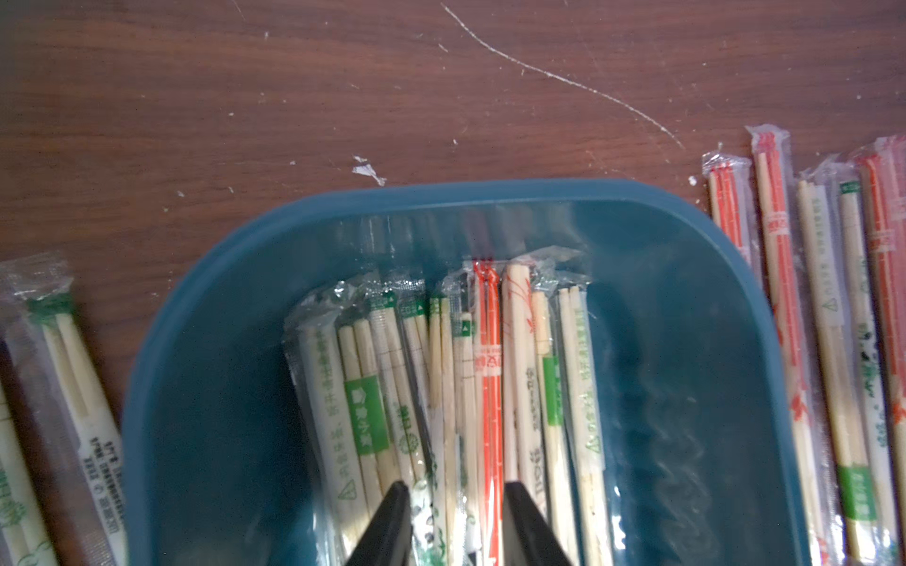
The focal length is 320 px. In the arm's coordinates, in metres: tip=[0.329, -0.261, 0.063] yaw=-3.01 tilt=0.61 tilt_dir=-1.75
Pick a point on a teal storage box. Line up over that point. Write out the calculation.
Teal storage box: at (703, 480)
Going straight down, the gripper lands at: (439, 454)
Error right in the image ≈ 0.088 m
Error up in the image ≈ -0.006 m
Image right, in the arm's axes = (cos(yaw), sin(yaw)) = (cos(-3.01), sin(-3.01)) = (-0.991, -0.131)
Image up, in the arm's axes = (-sin(yaw), cos(yaw)) = (0.131, -0.991)
Move = error right · image right + error up · image up = 0.088 · (-0.991, -0.131) + (-0.006) · (0.131, -0.991) = (-0.088, -0.006) m
New position = tip + move = (0.329, -0.261) + (-0.088, -0.006) = (0.241, -0.267) m
Length of the move = √((-0.088)² + (-0.006)²) = 0.088 m
Lined up before the move (within 0.02 m)? 0.088 ≥ 0.02, so no
